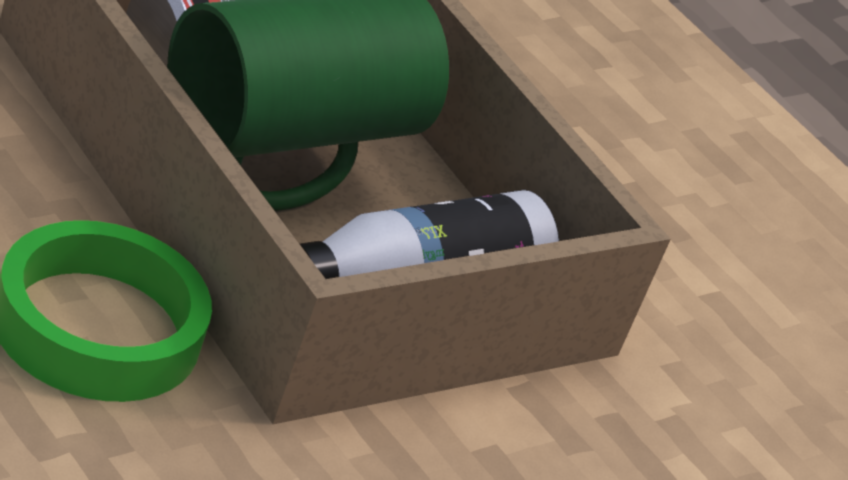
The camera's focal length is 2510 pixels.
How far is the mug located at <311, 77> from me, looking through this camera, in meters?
1.17
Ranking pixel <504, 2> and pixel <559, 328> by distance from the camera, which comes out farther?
pixel <504, 2>
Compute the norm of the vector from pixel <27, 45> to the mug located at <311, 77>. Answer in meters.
0.18
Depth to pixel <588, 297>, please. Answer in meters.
1.18
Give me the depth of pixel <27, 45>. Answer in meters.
1.27
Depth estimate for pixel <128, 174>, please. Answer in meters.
1.20
